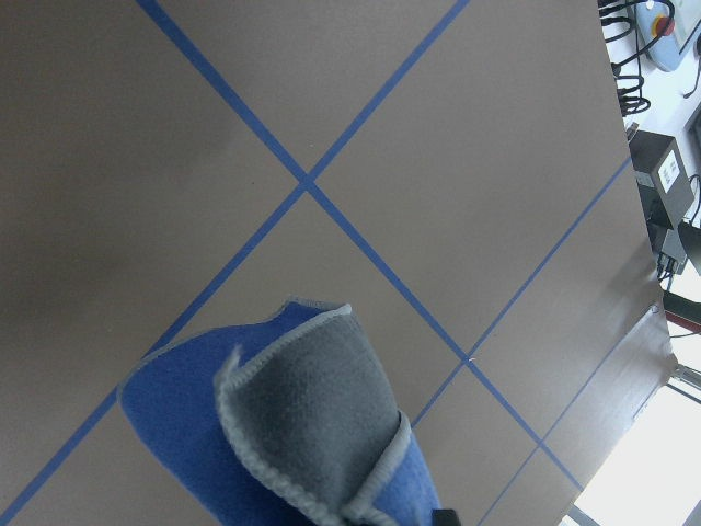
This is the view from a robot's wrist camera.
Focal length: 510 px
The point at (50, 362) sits 389 millimetres from the camera.
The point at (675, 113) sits 1006 millimetres from the camera.
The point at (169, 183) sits 390 millimetres from the camera.
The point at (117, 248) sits 386 millimetres from the camera.
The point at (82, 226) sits 366 millimetres from the camera.
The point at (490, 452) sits 885 millimetres from the camera.
